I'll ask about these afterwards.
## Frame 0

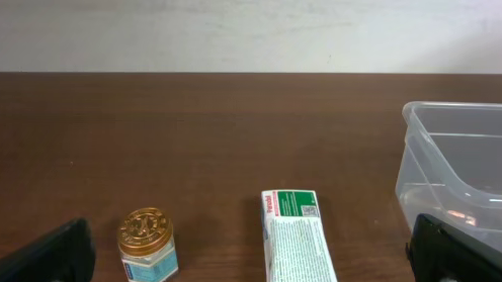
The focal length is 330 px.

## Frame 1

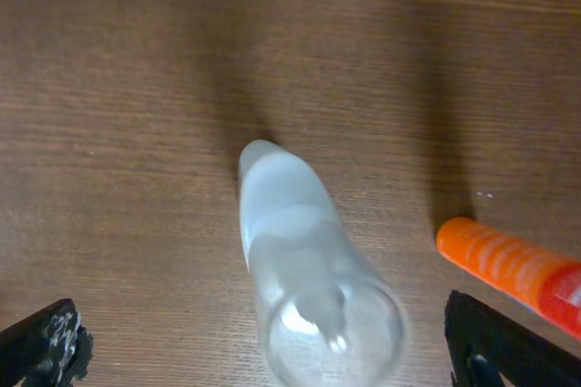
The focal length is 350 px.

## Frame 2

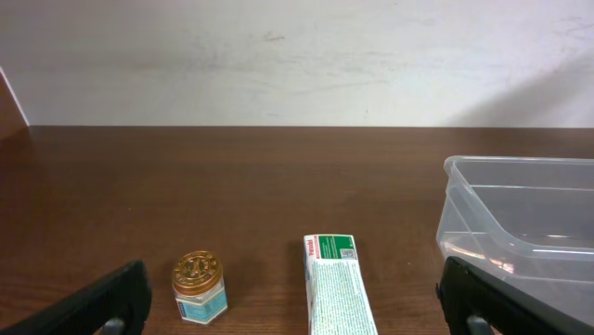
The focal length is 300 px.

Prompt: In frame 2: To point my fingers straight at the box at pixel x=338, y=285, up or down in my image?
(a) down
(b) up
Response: a

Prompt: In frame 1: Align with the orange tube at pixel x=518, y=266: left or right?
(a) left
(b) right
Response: b

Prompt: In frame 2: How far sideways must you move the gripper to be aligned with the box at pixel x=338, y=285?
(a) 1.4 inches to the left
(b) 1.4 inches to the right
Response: b

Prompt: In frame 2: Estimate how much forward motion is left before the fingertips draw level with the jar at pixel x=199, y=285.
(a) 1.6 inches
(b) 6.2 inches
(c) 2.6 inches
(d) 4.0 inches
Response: d

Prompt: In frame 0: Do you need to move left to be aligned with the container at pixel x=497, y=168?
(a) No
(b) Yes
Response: a

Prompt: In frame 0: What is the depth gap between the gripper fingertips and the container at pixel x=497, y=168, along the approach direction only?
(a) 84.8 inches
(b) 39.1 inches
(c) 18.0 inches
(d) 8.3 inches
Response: d

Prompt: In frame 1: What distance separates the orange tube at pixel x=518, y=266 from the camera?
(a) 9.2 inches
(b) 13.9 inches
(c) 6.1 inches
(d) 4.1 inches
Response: c

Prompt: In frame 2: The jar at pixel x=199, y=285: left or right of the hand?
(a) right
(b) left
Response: b

